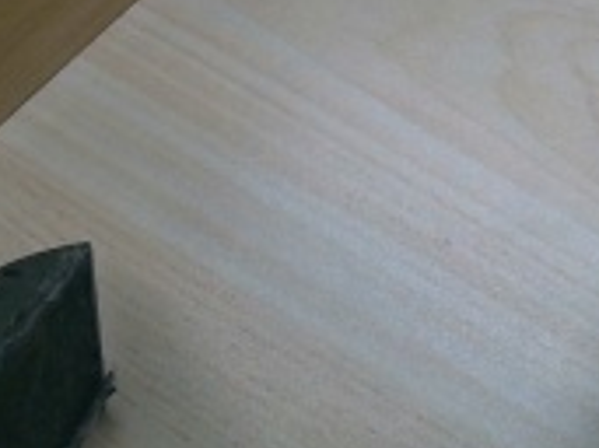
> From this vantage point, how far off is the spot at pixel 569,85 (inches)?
Around 5.0 inches
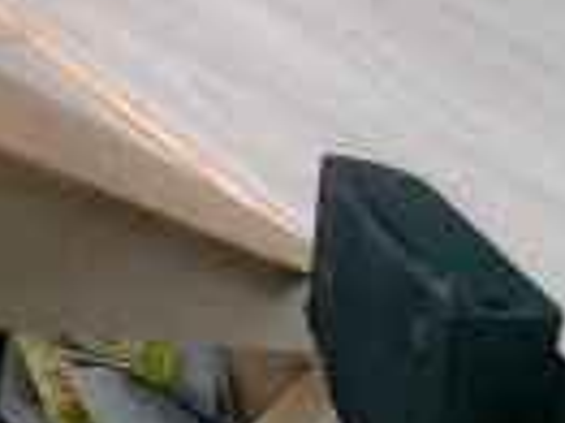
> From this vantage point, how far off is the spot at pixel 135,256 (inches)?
Around 3.1 inches
